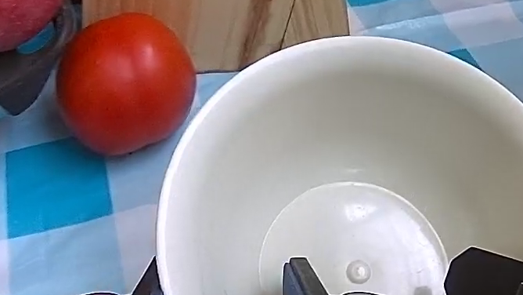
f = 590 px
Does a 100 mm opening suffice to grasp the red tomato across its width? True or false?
true
